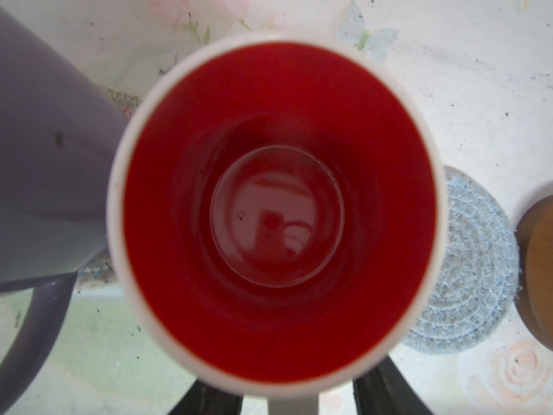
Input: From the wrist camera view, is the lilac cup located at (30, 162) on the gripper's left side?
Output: yes
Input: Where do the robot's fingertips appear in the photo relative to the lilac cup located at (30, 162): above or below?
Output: below
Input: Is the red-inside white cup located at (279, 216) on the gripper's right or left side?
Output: left
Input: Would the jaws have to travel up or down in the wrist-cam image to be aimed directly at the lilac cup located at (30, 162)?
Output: up
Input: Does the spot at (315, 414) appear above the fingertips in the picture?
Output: no
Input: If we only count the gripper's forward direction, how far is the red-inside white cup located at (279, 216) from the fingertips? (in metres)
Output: 0.055 m
